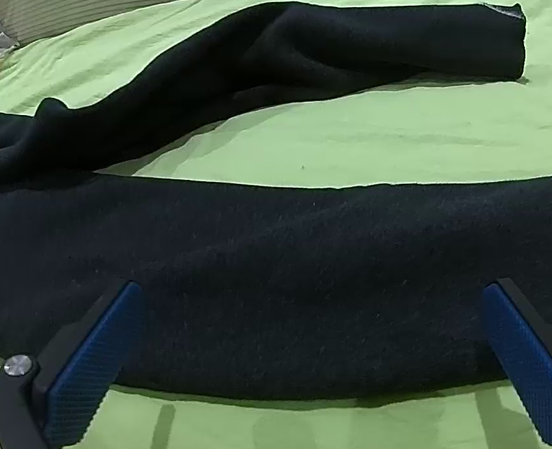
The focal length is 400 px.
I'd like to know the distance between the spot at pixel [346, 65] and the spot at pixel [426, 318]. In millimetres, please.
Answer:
Roughly 200 mm
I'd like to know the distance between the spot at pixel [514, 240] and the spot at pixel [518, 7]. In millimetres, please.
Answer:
Roughly 205 mm
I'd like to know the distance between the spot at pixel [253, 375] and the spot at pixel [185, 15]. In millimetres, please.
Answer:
Roughly 483 mm
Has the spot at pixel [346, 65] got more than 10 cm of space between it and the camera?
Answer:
Yes
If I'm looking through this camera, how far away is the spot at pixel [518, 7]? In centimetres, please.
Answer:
Roughly 22 cm
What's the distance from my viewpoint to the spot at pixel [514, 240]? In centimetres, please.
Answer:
Roughly 14 cm
